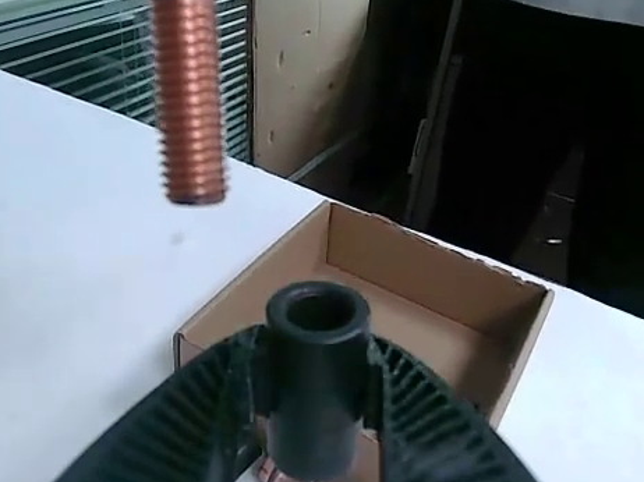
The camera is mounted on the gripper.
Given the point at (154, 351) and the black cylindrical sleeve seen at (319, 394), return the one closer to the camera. That's the black cylindrical sleeve seen at (319, 394).
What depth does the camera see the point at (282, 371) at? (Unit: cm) I'd estimate 12.5 centimeters.
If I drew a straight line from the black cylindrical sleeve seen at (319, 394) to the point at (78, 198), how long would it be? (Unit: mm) approx 399 millimeters
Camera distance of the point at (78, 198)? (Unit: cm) The point at (78, 198) sits about 47.5 centimeters away.
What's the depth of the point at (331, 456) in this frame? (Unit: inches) 5.3 inches or so.
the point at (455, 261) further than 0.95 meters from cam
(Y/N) N.
